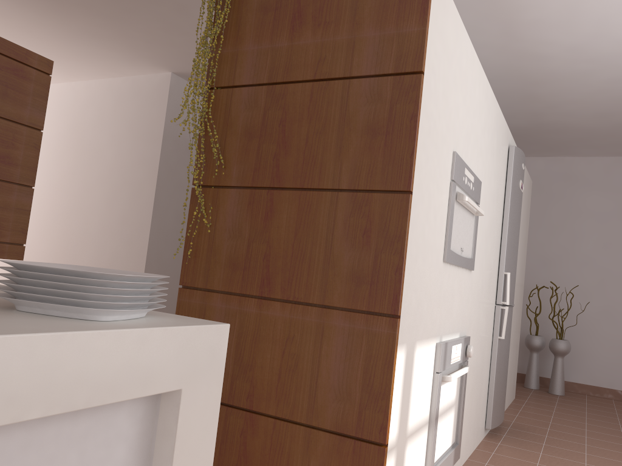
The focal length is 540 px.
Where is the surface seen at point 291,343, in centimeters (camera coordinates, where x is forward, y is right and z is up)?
(186, -7, -38)

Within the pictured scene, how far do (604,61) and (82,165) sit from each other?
4316 millimetres

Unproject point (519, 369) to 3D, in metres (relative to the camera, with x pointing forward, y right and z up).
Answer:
(5.86, 2.27, -1.49)

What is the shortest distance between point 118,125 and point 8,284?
4.39 metres

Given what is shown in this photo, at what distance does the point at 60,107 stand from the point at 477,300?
4366 mm

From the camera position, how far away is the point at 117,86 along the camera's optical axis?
4908 millimetres

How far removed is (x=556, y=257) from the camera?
582 centimetres

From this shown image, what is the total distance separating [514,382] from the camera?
4.75m

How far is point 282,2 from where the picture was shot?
6.73ft

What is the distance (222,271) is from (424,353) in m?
0.82

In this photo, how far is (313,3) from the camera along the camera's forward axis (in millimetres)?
1989

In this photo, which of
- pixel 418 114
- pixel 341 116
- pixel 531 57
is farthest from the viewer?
pixel 531 57

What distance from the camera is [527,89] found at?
13.6ft

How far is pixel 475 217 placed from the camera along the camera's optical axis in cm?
268

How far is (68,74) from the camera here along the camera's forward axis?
16.4ft

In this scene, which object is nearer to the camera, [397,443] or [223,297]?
[397,443]

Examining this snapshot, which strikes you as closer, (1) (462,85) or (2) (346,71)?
(2) (346,71)

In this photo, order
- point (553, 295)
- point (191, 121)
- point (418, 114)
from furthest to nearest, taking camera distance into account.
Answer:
1. point (553, 295)
2. point (191, 121)
3. point (418, 114)

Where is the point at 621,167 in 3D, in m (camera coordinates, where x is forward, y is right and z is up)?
(5.64, 3.26, 0.68)

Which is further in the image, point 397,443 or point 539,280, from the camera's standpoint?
point 539,280

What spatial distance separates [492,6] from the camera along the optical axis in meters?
3.00

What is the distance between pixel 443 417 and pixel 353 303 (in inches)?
34.5

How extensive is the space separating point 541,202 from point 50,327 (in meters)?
6.04
